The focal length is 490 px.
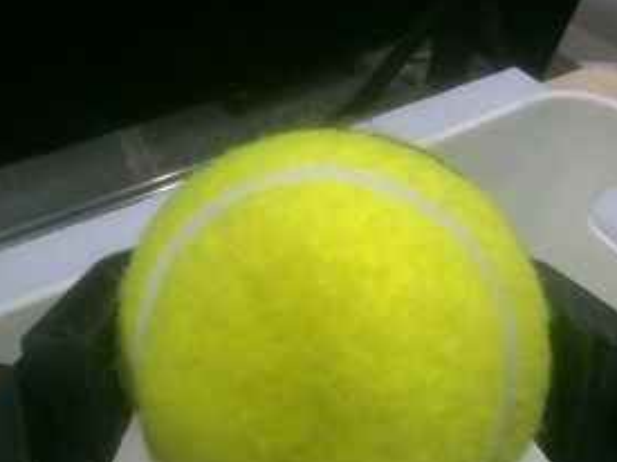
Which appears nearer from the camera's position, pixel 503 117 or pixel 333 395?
pixel 333 395

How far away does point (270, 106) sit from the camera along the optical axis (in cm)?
141.6

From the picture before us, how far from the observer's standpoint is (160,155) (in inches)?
50.20

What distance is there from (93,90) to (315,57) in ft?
1.772

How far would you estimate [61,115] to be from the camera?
1040 millimetres

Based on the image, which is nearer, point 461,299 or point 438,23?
point 461,299

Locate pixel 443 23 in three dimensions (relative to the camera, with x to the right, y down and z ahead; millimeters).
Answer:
(350, -543, 1316)

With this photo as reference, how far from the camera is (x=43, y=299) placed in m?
0.109

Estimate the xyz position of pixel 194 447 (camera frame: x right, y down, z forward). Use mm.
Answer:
(-16, 31, 67)

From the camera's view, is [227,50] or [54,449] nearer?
[54,449]

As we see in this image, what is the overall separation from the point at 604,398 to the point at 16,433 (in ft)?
0.254

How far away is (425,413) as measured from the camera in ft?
0.211

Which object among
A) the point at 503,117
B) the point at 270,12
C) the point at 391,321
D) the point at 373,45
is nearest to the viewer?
the point at 391,321

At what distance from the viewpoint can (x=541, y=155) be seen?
7.05 inches

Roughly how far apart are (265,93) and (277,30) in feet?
1.063

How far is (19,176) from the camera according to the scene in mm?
1219

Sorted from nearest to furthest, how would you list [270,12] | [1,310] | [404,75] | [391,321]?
[391,321]
[1,310]
[270,12]
[404,75]

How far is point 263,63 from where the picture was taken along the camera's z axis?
118.8 cm

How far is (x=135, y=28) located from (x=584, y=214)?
99.2 centimetres

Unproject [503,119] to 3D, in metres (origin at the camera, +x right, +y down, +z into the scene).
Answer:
(0.061, -0.035, 0.158)

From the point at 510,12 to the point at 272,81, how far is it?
0.586 m

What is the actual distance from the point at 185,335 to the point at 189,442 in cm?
1.6

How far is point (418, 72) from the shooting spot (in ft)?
5.280
